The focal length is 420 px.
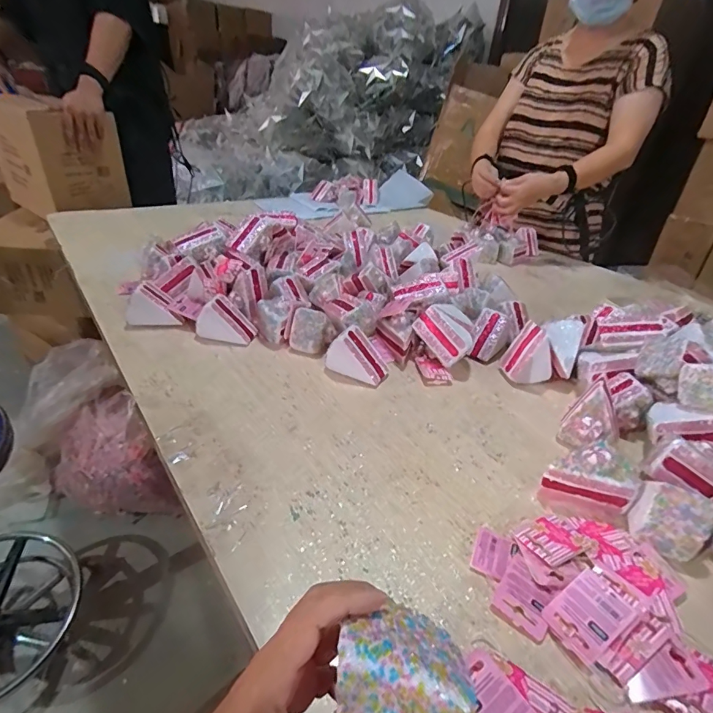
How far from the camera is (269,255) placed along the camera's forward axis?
2.847 feet

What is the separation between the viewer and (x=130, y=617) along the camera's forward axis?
3.505ft

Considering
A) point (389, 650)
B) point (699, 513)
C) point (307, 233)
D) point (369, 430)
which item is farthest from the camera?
point (307, 233)

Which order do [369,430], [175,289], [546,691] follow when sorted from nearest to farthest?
[546,691], [369,430], [175,289]

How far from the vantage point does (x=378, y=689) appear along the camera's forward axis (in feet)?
0.65

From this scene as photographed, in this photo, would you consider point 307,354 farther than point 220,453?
Yes

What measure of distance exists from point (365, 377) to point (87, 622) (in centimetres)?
100.5

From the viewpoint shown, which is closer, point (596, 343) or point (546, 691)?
point (546, 691)

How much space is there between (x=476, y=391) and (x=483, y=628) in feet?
1.15

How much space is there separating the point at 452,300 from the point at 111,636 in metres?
1.13

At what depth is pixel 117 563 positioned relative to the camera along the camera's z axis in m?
1.16

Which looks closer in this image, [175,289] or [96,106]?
[175,289]

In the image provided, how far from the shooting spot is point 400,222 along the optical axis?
1563mm

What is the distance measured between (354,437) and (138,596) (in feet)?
3.16

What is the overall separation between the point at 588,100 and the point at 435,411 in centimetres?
120.9

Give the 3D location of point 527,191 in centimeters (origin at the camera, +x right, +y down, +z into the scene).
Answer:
(47.0, -45.3, 115.9)

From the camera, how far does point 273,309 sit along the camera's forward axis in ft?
2.32

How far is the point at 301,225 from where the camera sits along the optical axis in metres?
1.05

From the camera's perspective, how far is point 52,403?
1.17m

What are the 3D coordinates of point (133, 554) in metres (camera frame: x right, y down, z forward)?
(-0.628, 0.557, 1.188)

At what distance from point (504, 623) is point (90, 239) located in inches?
52.25

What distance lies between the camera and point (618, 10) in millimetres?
1216

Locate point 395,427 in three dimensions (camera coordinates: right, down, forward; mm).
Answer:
(51, 94, 556)
